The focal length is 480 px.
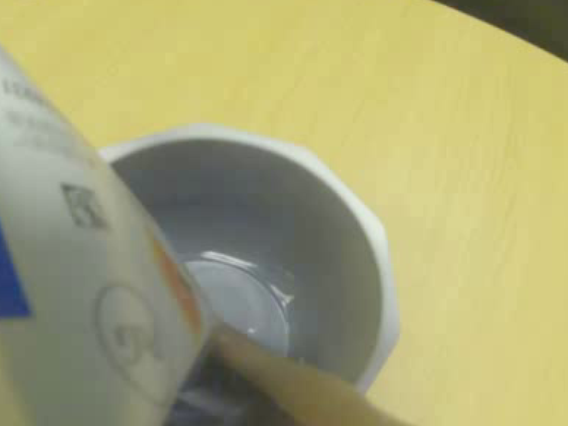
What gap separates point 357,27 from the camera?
32.4 cm

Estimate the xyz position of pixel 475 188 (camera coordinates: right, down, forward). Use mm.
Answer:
(112, -16, 260)

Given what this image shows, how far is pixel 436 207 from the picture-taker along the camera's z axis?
0.822ft

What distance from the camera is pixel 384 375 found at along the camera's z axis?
0.203 m

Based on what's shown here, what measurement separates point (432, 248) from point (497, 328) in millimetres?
59

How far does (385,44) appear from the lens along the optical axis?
1.042 ft

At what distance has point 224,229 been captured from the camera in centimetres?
14.1

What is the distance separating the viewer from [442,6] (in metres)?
0.357

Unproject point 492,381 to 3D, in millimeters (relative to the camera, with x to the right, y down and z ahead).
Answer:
(106, 92, 204)

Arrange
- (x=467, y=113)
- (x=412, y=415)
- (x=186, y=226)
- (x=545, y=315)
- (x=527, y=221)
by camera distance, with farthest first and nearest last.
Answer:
(x=467, y=113)
(x=527, y=221)
(x=545, y=315)
(x=412, y=415)
(x=186, y=226)

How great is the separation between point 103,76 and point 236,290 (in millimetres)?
207

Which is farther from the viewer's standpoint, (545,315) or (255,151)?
(545,315)

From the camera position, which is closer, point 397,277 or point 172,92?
point 397,277

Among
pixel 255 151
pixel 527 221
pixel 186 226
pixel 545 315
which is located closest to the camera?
pixel 255 151

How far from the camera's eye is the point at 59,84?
0.271 meters

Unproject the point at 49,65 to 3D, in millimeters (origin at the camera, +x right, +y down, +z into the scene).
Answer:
(-157, -117, 280)

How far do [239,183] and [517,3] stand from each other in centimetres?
41.5

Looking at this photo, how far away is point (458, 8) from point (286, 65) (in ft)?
0.816

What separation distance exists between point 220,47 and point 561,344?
0.965 feet

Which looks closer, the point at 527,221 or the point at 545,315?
the point at 545,315

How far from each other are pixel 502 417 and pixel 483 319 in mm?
58

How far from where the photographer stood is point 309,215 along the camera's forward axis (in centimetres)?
11.9

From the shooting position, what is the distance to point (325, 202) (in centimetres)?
11.0
